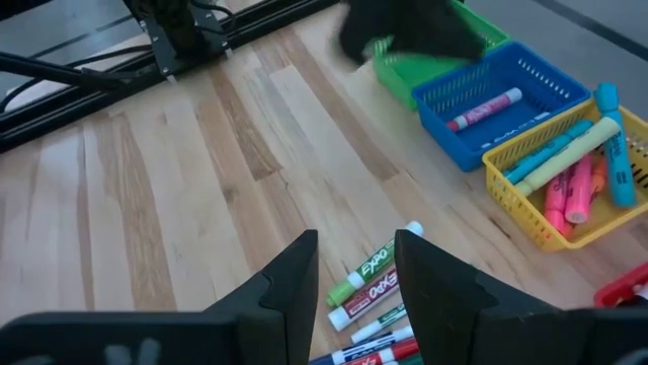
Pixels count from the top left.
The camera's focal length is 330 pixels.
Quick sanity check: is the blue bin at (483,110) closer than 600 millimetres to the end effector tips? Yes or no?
Yes.
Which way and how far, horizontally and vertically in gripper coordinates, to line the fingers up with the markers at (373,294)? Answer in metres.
right by 0.035 / down by 0.152
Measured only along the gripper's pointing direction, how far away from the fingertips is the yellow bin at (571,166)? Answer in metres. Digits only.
0.226
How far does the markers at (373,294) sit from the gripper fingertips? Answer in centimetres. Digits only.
22.4
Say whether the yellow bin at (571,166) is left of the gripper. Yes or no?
No.
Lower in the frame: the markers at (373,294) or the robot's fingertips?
The markers at (373,294).
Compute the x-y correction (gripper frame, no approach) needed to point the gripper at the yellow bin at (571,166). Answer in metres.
right by 0.242 / down by 0.045
